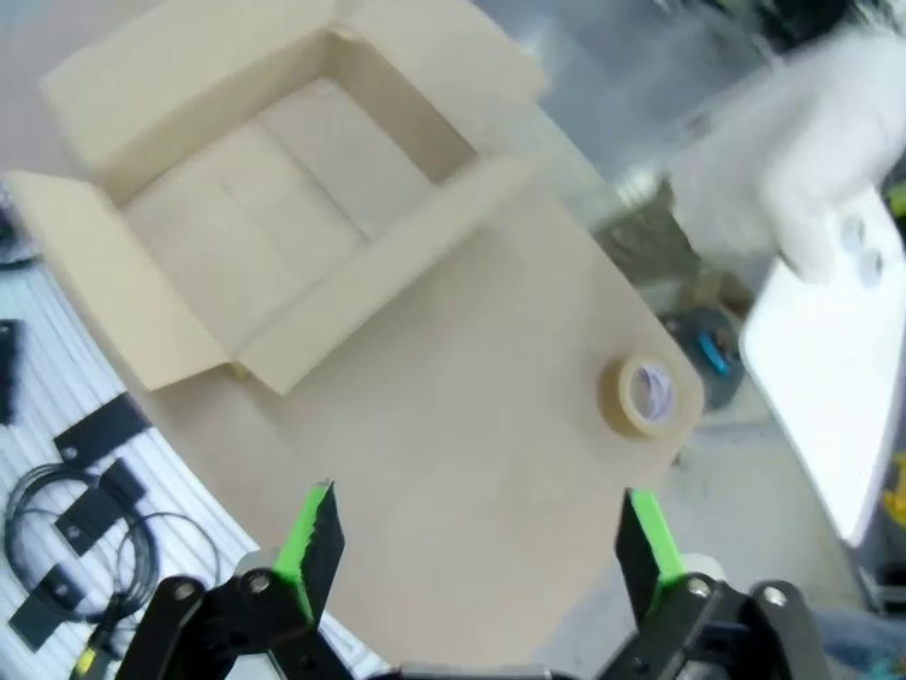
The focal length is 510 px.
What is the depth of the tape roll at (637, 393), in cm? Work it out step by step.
Real span ≈ 10.5 cm
Opposite edges: (637, 356), (637, 437)
Span in pixels = 437 − 356 = 81 px
Distance = focal length × real span ÷ span in pixels = 510 × 10.5 ÷ 81 = 66.1 cm
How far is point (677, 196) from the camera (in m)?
1.037
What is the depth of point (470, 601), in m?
0.555
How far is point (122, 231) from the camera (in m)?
0.406
